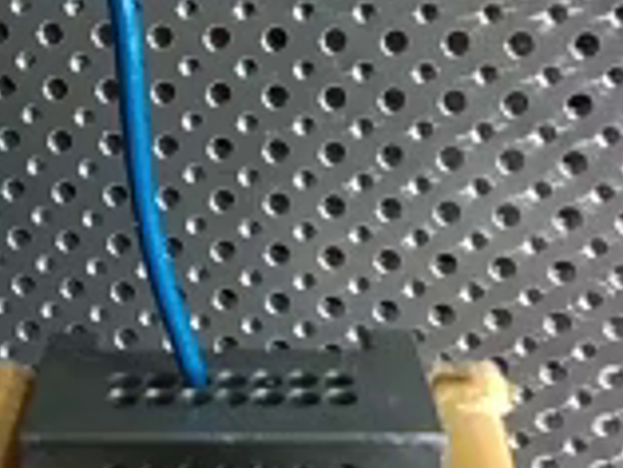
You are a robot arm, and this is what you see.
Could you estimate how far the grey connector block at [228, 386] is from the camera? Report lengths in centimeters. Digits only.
12.2

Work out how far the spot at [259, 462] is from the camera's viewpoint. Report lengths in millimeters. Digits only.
114

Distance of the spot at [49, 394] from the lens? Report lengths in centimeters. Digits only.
11.9

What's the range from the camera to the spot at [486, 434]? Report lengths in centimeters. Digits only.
12.4

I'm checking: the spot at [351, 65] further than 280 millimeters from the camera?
yes

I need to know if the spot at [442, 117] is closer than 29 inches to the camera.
yes

